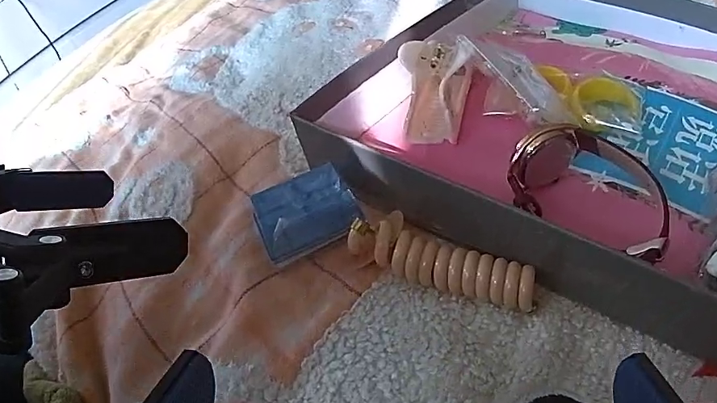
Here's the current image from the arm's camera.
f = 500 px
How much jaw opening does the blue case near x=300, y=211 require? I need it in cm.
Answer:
Approximately 4 cm.
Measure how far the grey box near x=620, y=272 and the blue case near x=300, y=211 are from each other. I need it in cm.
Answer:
Approximately 12 cm.
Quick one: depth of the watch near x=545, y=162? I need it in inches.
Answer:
Approximately 8 in.
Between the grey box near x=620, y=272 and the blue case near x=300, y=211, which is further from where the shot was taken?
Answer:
The blue case.
